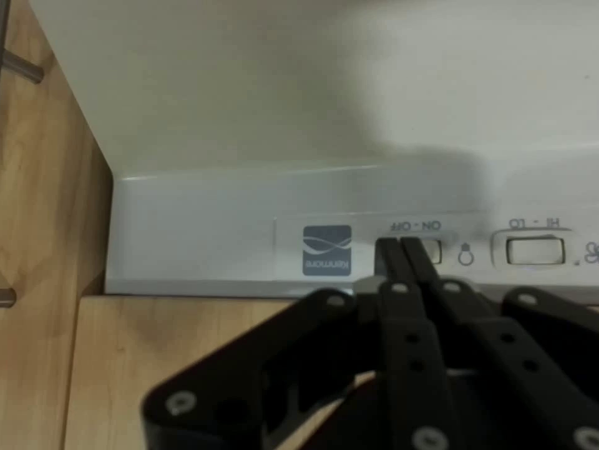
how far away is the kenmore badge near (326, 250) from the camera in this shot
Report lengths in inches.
8.4 inches.
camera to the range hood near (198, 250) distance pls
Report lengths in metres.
0.238 metres.
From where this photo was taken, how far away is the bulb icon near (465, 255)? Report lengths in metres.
0.193 metres.
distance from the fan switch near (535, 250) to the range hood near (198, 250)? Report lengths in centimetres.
15.8 centimetres.
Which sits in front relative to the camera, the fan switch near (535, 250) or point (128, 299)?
The fan switch near (535, 250).
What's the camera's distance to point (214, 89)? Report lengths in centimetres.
19.0 centimetres.
